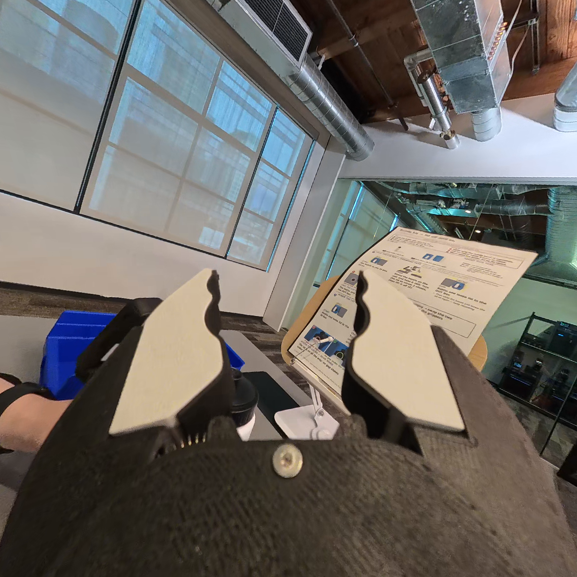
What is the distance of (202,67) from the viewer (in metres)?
2.560

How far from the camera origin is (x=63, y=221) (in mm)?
2238

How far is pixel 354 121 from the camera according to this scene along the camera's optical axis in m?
2.960

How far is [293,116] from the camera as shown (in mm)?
3281

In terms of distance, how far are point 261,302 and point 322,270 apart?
1400 mm

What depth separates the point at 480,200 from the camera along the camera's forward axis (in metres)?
3.655

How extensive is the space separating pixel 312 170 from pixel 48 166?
293.4 centimetres

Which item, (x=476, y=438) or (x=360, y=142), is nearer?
(x=476, y=438)

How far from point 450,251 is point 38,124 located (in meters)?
2.983

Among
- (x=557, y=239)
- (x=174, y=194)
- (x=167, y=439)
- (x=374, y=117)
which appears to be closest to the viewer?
(x=167, y=439)

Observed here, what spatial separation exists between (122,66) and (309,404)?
10.159 feet

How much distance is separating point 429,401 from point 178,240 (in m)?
3.209

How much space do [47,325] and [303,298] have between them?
3503 millimetres

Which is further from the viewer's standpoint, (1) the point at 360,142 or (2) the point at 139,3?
(1) the point at 360,142

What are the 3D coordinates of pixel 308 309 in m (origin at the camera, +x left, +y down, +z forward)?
(-0.049, 0.047, 0.601)

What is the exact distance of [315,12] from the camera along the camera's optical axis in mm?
2444

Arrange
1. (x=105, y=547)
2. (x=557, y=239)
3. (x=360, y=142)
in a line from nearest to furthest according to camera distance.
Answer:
(x=105, y=547) → (x=360, y=142) → (x=557, y=239)

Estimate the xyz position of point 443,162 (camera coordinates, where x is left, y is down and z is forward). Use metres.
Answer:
(-1.635, -1.341, 2.633)

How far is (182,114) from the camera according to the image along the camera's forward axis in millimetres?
2580

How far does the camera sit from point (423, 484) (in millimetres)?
48

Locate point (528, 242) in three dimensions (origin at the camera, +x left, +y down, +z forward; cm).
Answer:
(-462.1, -91.1, 482.7)

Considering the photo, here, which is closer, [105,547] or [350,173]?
[105,547]

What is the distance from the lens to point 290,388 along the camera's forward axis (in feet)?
2.355
